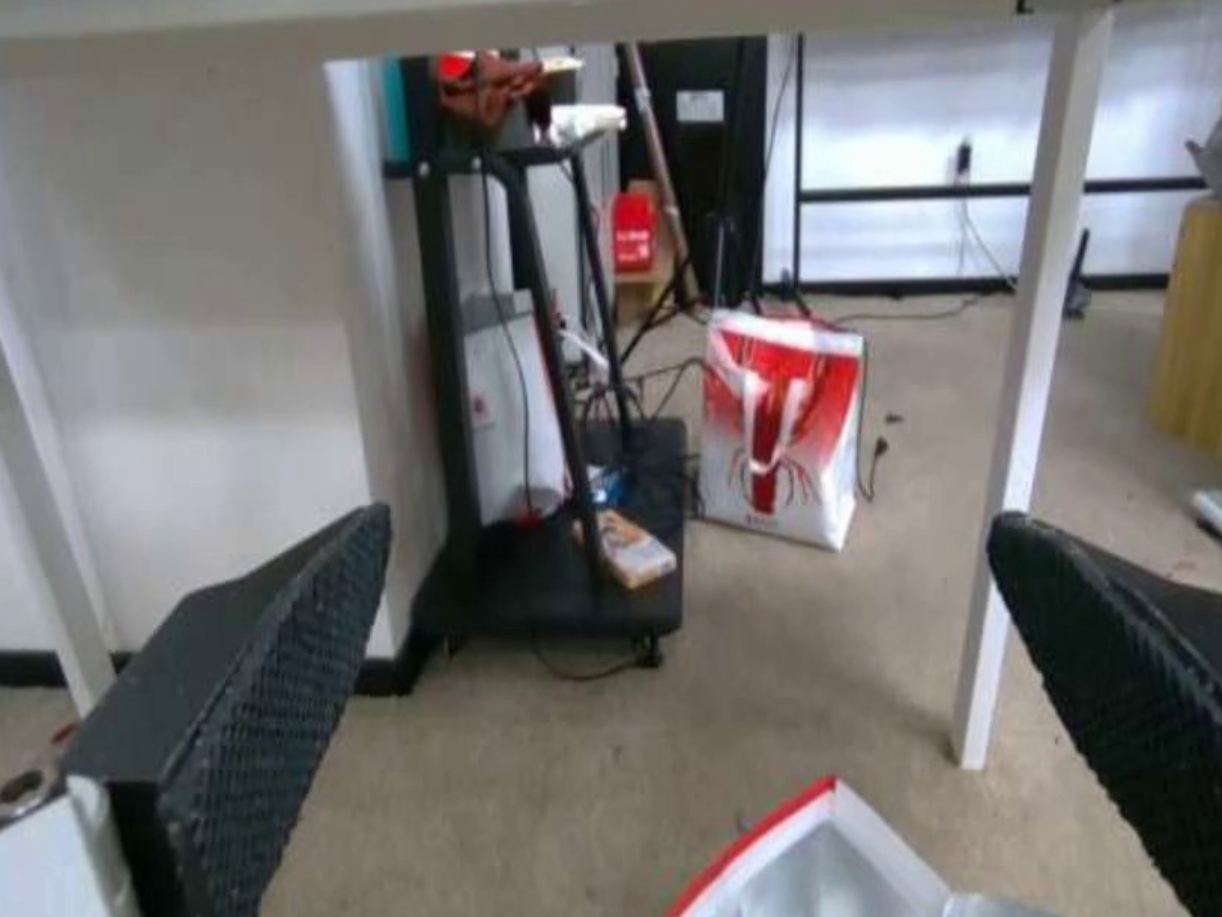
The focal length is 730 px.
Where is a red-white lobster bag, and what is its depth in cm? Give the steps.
Position in the image: (785, 382)
Opposite edges: (703, 424), (856, 435)
Size in the image = √((856 − 703)² + (435 − 424)²) = 153 px
Physical size ≈ 27.4 cm
Depth = focal length × physical size ÷ size in the image = 730 × 27.4 ÷ 153 = 130.7 cm
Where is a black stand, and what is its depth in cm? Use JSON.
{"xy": [504, 578], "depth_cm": 114.9}
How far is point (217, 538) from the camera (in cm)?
100.3
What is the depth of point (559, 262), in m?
1.57
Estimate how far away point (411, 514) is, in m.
1.09
